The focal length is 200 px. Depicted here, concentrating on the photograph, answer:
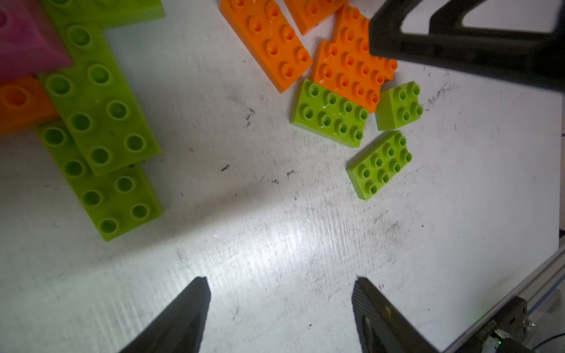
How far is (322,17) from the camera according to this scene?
14.6cm

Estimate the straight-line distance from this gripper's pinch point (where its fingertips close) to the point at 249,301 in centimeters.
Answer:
7.6

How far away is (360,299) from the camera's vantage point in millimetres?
87

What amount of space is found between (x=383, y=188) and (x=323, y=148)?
0.078 meters

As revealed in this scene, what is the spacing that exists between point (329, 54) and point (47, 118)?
16.8cm

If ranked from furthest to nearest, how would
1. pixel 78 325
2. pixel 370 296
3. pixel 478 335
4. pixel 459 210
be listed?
pixel 478 335, pixel 459 210, pixel 78 325, pixel 370 296

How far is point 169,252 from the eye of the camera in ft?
0.430

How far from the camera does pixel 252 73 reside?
14.1cm

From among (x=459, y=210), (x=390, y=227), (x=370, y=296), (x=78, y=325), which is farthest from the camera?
(x=459, y=210)

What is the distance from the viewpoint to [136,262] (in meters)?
0.125

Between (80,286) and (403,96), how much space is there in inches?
10.19

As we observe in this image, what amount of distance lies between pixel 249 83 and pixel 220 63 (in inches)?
0.85

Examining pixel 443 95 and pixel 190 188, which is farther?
pixel 443 95

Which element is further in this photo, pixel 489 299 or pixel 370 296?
pixel 489 299

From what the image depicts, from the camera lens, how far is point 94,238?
0.116m

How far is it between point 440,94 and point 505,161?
0.519ft

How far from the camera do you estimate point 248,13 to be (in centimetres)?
12.8

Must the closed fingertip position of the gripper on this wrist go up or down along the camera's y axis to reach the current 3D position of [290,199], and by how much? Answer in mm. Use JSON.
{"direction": "up", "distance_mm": 32}

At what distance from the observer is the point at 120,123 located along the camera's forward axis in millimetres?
99

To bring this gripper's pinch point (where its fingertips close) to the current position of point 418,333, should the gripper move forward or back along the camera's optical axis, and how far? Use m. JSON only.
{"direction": "back", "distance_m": 0.033}

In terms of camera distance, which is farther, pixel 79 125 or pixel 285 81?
pixel 285 81

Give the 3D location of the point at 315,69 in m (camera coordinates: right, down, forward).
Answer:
(0.026, -0.076, 0.150)

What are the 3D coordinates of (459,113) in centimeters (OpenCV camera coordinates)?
(20.3, -6.7, 22.4)

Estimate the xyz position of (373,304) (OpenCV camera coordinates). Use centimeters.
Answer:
(3.6, 4.6, 7.5)

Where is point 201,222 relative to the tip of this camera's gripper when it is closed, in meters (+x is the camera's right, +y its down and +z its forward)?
(-0.055, -0.020, 0.041)

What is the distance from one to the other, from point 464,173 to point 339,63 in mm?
209

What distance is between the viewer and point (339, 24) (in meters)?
0.153
